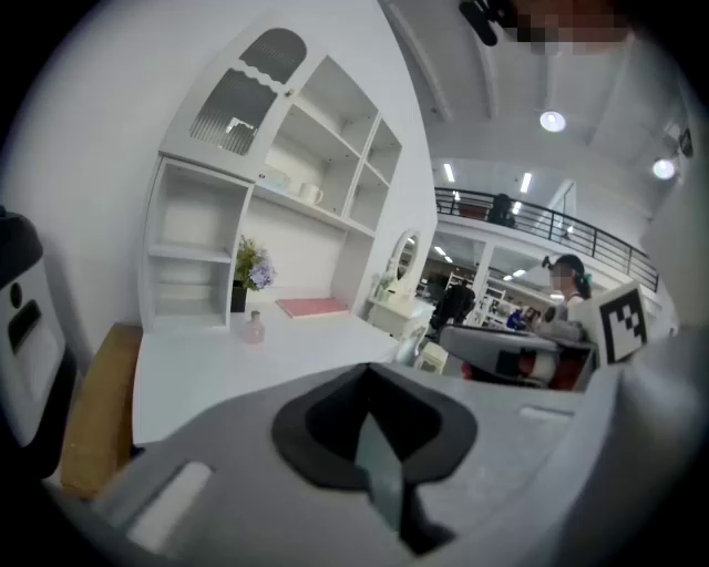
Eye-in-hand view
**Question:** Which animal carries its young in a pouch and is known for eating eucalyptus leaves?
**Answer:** The koala carries its young in a pouch and eats eucalyptus leaves.

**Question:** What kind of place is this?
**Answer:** A large indoor room with an upper level

**Question:** Estimate depth: the point @ (255, 326). (in inches)
**Answer:** 19.6 inches

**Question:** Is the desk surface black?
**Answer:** No, it's white.

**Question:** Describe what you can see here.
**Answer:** A white desk with shelves and a glass-fronted cabinet above it stands against a white wall, seen through a wide round lens with a gripper in the foreground. Some flowers, a small pink bottle-like object and a flat pink item are on the desk. Behind it on the right is a large bright room with a railed upper level and a person wearing a dark cap.

**Question:** Quick one: depth of the spot at pixel (362, 275), in inches?
**Answer:** 40.3 inches

